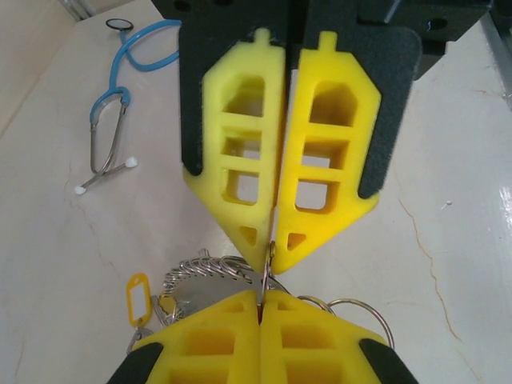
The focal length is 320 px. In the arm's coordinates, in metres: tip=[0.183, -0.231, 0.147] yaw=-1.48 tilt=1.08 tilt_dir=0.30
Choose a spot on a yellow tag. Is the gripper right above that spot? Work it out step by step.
Yellow tag: at (138, 287)
Spot straight below the gripper: (340, 356)
Gap right in the picture ~ -0.168 m
Gap up in the picture ~ 0.061 m
Picture right, in the arm's axes = (cos(yaw), sin(yaw)) = (cos(-1.48), sin(-1.48)) = (0.091, -0.996)
Picture up, in the arm's axes = (-sin(yaw), cos(yaw)) = (0.996, 0.091)
Move = gap right * picture right + gap up * picture up = -0.168 * (0.091, -0.996) + 0.061 * (0.996, 0.091) = (0.045, 0.173) m
Target = tip + move = (0.183, -0.231) + (0.045, 0.173) = (0.228, -0.058) m
Distance to move = sqrt(0.045**2 + 0.173**2) = 0.179 m
Lined up (within 0.02 m)? 0.179 >= 0.02, so no
